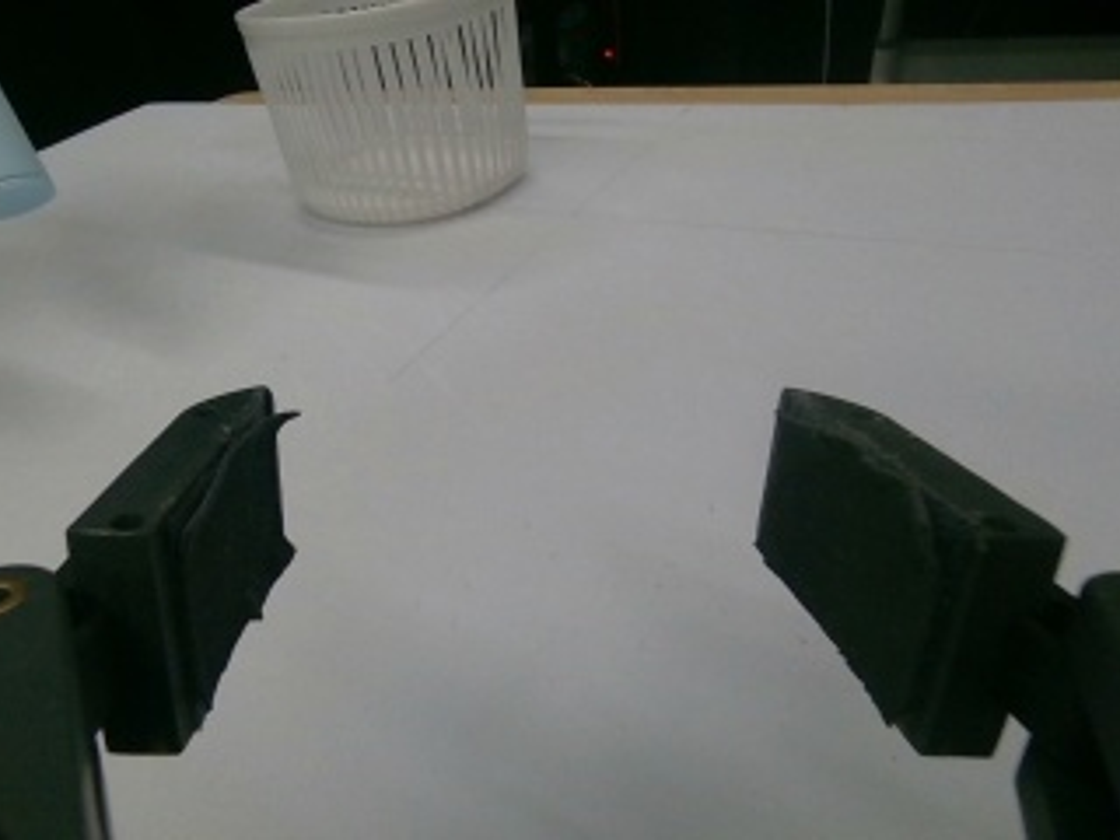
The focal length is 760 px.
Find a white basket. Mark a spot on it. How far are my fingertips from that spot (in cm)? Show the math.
Where the fingertips would meet: at (520, 464), depth ~ 11.2 cm
White basket: at (386, 75), depth ~ 31.5 cm
Forward = object depth - fingertip depth = 31.5 - 11.2 = 20.3 cm
Right of the fingertips ~ -3.9 cm
Down from the fingertips ~ -14.9 cm
Distance = sqrt(forward**2 + right**2 + down**2) = sqrt(20.3**2 + (-3.9)**2 + (-14.9)**2) = 25.5 cm
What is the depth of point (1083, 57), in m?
1.314
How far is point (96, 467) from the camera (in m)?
0.247
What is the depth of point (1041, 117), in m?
0.339
